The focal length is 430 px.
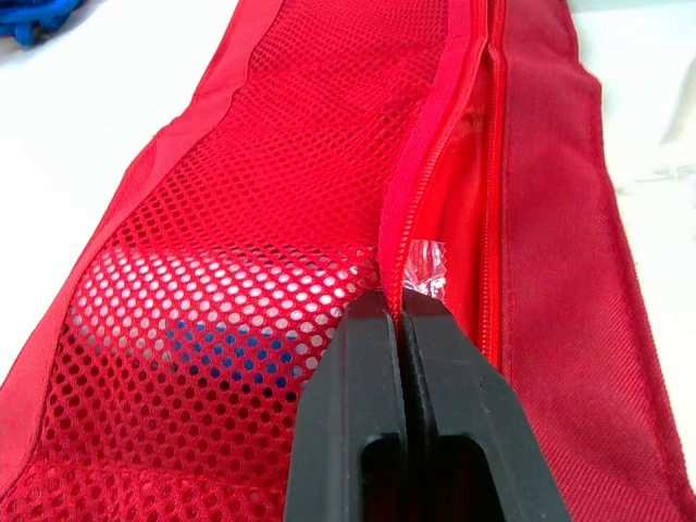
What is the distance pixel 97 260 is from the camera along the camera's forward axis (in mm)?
121

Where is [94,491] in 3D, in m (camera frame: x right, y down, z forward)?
(-0.057, 0.051, 0.094)

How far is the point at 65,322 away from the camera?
11.1 cm

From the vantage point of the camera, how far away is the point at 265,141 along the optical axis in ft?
0.475

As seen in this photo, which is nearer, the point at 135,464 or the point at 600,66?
the point at 135,464

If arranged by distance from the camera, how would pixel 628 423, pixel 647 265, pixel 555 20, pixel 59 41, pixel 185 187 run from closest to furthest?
1. pixel 628 423
2. pixel 647 265
3. pixel 185 187
4. pixel 555 20
5. pixel 59 41

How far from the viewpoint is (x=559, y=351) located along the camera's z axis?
102 millimetres

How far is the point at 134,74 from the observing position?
23.5 cm

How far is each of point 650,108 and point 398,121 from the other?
8.9 cm

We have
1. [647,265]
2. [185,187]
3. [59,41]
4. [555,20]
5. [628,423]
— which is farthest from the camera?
[59,41]

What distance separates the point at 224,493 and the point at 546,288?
0.091m

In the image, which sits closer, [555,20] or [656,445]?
[656,445]

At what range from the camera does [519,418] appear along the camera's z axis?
59 millimetres

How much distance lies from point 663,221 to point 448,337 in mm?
89

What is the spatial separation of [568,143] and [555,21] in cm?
6.9

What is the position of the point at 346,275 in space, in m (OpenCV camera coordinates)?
(-0.001, 0.003, 0.102)

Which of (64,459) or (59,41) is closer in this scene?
(64,459)

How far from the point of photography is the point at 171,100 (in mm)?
206

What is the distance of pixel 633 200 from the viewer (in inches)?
4.91

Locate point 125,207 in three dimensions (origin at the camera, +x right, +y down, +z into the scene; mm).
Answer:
(-73, -18, 139)

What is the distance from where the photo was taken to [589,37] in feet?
0.566

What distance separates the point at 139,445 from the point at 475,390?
0.076 meters

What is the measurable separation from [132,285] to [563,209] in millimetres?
124
